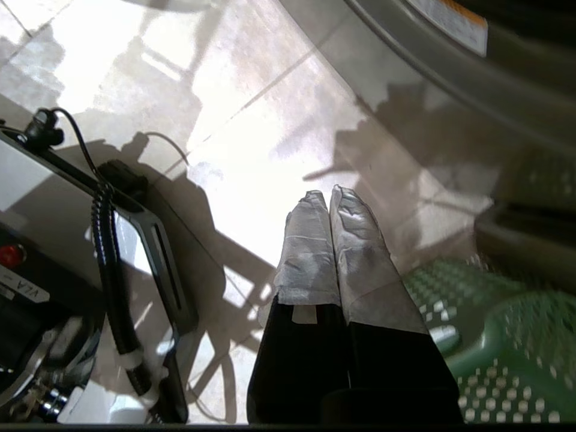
the point at x=327, y=24 observed depth	20 inches
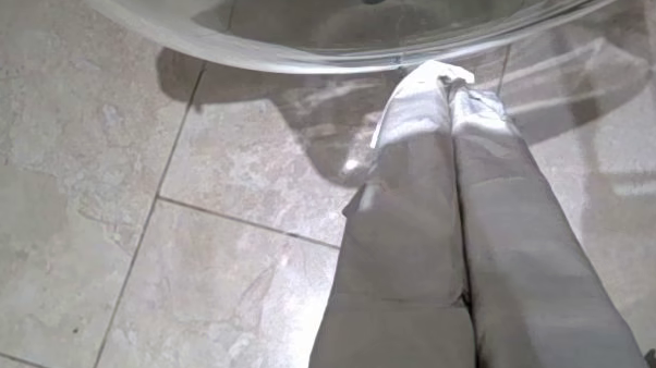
the point at x=110, y=310 observed depth	30 inches
